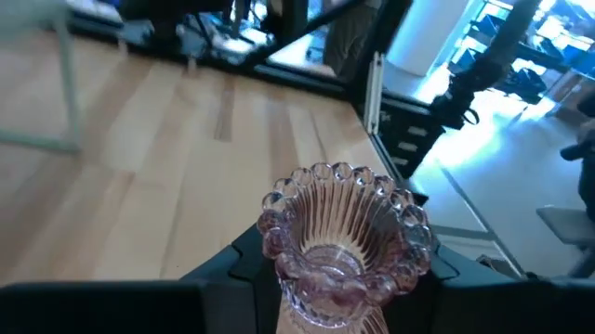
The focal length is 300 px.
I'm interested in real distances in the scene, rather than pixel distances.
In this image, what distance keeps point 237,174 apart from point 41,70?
30.7cm

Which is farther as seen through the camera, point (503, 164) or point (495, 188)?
point (503, 164)

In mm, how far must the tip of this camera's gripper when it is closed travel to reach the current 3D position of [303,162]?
312

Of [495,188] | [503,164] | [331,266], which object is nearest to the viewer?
[331,266]

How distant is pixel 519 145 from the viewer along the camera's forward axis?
3.429m

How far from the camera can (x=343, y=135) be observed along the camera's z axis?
523 mm

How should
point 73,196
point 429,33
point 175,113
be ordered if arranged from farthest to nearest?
point 429,33, point 175,113, point 73,196

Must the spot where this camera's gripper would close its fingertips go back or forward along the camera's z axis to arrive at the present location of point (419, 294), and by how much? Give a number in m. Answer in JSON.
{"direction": "back", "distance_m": 0.043}

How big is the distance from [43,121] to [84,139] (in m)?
0.051

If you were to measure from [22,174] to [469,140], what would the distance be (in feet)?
11.323

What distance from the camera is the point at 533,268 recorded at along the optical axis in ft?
5.646

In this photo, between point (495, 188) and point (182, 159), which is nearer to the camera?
point (182, 159)

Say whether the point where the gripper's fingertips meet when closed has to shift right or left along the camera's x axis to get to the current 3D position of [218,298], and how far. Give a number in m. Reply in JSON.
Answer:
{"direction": "left", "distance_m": 0.022}

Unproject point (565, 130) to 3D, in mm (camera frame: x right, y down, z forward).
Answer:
(3915, -586, 4384)

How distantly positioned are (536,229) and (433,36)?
2604mm

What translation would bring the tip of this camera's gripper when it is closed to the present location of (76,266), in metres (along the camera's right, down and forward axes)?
(-0.176, 0.053, 0.113)

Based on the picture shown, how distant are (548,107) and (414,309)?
5236 millimetres

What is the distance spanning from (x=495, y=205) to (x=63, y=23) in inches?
99.85

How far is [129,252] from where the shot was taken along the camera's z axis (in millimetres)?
243

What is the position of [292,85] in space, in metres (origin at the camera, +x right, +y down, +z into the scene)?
(-0.015, -0.172, 0.614)

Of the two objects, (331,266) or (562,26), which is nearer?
(331,266)

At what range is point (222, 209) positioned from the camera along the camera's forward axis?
30.9cm

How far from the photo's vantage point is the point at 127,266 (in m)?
0.234

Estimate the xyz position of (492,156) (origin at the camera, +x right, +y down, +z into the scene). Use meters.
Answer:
(1.868, -0.134, 2.899)

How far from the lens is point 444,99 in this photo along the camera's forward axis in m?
0.697

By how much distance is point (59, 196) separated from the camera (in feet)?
0.864

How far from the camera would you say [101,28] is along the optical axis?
511mm
